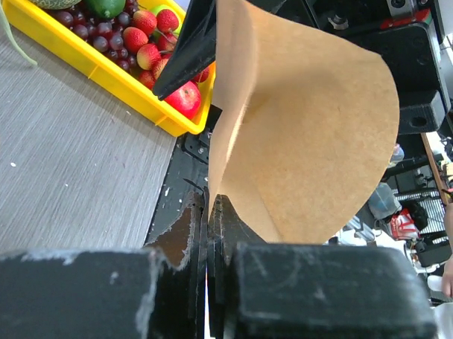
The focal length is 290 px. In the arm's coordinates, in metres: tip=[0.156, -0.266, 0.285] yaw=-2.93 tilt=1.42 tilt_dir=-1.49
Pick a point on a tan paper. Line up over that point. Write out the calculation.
Tan paper: at (298, 167)
Where the gripper would land: (208, 197)
Gap right in the picture ≈ 0.013 m
Gap up in the picture ≈ 0.004 m
Picture right, in the arm's axes = (cos(yaw), sin(yaw)) = (cos(-2.93), sin(-2.93)) = (-0.978, -0.210)
Picture up, in the arm's axes = (-sin(yaw), cos(yaw)) = (0.210, -0.978)
Move = gap right × picture right + gap up × picture up = 0.013 × (-0.978, -0.210) + 0.004 × (0.210, -0.978) = (-0.012, -0.007) m
New position = tip + move = (0.156, -0.266) + (-0.012, -0.007) = (0.144, -0.273) m
Length of the move = √((-0.012)² + (-0.007)²) = 0.014 m
Lined up already (within 0.02 m)? 0.014 < 0.02, so yes
